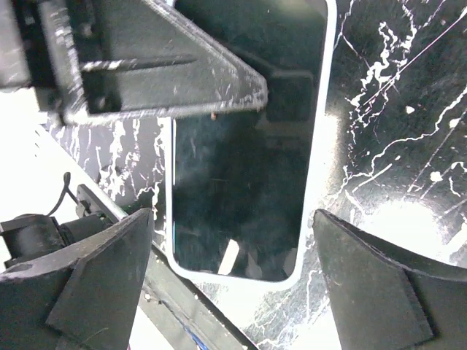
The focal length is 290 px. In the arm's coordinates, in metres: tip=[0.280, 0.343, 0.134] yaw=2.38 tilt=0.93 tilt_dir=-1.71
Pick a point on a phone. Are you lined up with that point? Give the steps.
Phone: pixel (237, 173)
Spot straight below the gripper: (233, 215)
Error right in the picture ≈ 0.003 m
Error up in the picture ≈ 0.023 m
Picture right, in the arm's axes = (cos(yaw), sin(yaw)) = (cos(2.38), sin(2.38)) = (-0.724, 0.690)
Picture up, in the arm's axes = (-sin(yaw), cos(yaw)) = (-0.690, -0.724)
Move = error right × picture right + error up × picture up = 0.003 × (-0.724, 0.690) + 0.023 × (-0.690, -0.724) = (-0.018, -0.015) m
Target = tip + move = (0.280, 0.343) + (-0.018, -0.015) = (0.262, 0.328) m
Distance to move = √((-0.018)² + (-0.015)²) = 0.023 m
Lined up (within 0.02 m)? 0.023 ≥ 0.02, so no
